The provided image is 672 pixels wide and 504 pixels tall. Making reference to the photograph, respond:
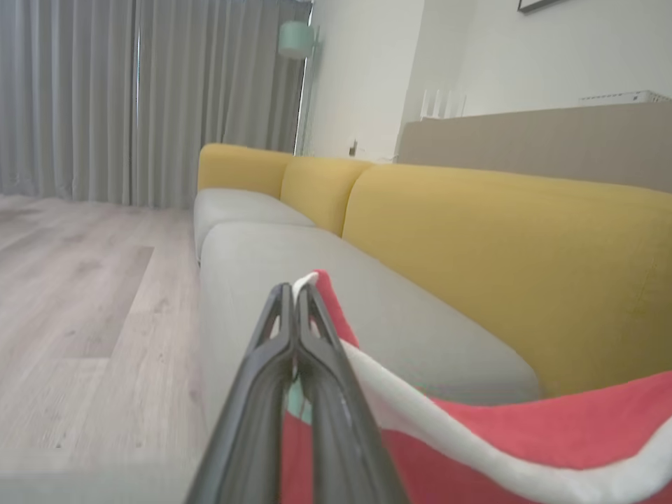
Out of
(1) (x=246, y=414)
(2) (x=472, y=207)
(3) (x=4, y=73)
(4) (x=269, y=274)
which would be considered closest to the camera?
(1) (x=246, y=414)

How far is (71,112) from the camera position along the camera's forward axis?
2732 mm

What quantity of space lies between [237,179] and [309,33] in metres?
1.365

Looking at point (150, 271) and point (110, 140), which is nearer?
point (150, 271)

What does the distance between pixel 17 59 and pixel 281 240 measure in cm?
320.6

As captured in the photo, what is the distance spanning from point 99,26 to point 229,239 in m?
2.928

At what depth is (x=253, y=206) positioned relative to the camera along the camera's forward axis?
1829 millimetres

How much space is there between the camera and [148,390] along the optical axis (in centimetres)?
82.9

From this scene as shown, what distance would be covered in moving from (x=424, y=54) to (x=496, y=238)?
1313 mm

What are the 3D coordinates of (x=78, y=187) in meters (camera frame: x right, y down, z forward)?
(-2.385, -0.605, 2.888)

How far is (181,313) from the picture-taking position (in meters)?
1.251

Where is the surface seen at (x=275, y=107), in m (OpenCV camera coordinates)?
(-0.606, -1.442, 3.409)

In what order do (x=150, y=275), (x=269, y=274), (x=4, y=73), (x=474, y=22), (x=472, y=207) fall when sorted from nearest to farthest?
(x=269, y=274), (x=472, y=207), (x=150, y=275), (x=474, y=22), (x=4, y=73)

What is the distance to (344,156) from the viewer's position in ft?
7.915

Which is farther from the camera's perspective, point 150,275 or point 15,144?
point 15,144

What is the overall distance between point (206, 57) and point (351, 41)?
1.467 m

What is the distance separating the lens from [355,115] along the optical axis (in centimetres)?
227.4

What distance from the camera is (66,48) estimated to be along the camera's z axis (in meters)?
2.600

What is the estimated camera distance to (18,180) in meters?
2.685

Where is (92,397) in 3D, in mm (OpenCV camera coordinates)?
(-604, 365, 757)

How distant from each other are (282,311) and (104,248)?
7.086ft

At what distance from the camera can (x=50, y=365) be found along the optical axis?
829 millimetres

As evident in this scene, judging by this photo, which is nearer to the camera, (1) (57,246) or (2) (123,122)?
(1) (57,246)
